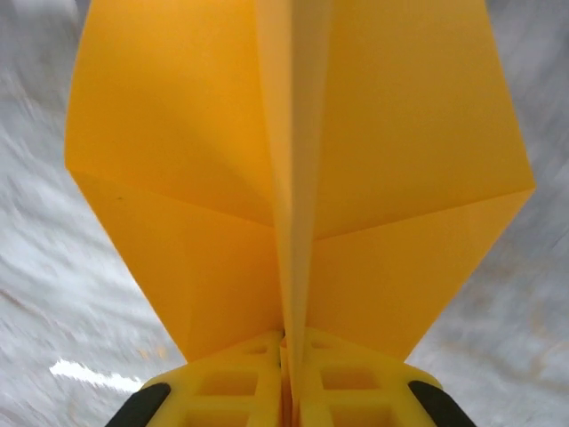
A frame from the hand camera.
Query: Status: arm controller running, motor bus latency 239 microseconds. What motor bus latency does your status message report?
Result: The motor bus latency is 239 microseconds.
Query: How far is the plane near (x=178, y=151) from me, looking through this camera? [inches]
Result: 2.8 inches
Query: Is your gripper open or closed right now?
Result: Closed, pinching the folded object
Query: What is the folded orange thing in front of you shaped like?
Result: A paper airplane
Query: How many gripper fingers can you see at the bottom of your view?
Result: Two
